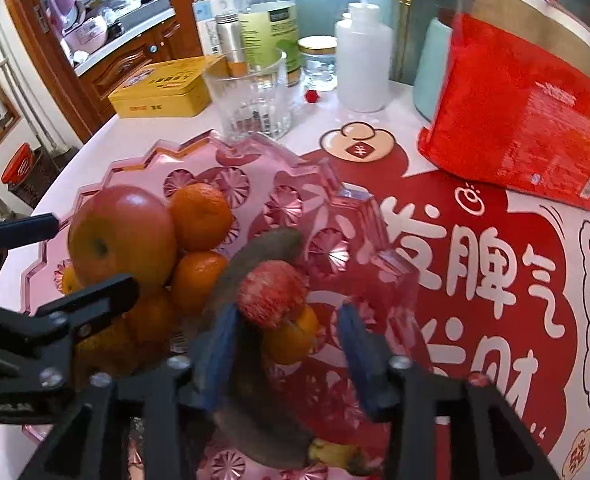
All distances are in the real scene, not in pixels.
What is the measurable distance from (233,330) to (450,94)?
235 mm

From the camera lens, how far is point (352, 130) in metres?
0.276

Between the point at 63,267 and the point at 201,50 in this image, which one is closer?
the point at 63,267

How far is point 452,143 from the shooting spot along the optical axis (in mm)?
207

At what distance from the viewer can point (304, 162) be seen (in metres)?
0.162

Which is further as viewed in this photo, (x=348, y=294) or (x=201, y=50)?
(x=201, y=50)

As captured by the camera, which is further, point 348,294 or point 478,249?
point 478,249

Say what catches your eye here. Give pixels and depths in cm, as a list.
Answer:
- banana [252, 378]: 11.7 cm

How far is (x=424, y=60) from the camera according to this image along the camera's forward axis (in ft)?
0.782

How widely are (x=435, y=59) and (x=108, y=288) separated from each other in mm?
336

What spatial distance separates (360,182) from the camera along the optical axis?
0.239m

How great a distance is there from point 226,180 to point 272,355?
12.3 centimetres

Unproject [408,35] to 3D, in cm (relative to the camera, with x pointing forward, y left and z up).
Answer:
(28.5, -16.6, 29.3)

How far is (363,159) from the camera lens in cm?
25.2

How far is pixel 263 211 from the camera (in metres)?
0.183

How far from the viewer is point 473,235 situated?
20.2 cm

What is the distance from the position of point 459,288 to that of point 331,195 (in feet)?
0.416

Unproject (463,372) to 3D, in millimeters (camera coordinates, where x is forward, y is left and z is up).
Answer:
(149, -120, -94)
